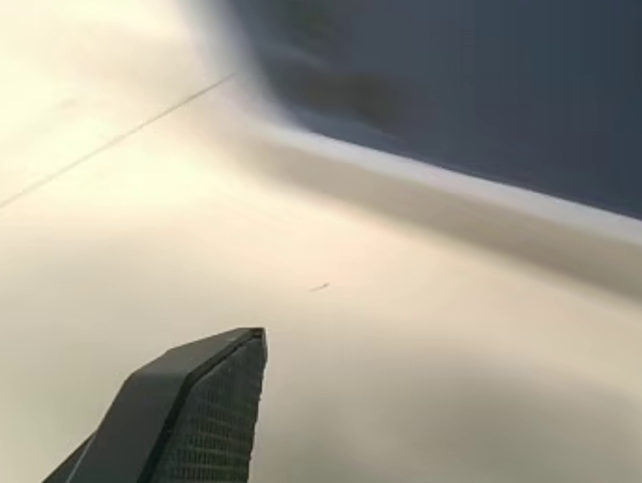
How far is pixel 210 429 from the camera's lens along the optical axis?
8.1 cm

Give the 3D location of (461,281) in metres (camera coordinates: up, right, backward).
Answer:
(-0.010, 0.034, -0.173)

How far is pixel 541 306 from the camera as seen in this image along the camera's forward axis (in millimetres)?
161

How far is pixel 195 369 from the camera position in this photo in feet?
0.272

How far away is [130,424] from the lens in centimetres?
7.3

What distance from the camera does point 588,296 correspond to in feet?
0.521

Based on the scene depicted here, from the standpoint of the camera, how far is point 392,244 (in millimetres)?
186

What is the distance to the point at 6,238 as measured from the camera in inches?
8.85

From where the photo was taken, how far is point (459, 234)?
18.2cm

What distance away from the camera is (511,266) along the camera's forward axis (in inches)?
6.77
